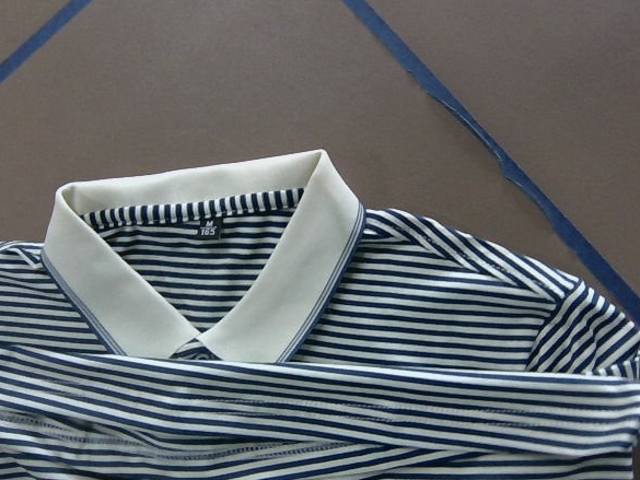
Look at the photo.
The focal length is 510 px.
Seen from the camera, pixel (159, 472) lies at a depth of 0.243 m.
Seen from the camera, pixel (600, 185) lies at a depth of 0.277 m.
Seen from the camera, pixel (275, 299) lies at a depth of 0.253 m.
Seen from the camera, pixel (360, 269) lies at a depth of 0.260 m.
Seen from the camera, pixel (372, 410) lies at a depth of 0.227 m.
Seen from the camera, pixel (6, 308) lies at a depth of 0.279 m.
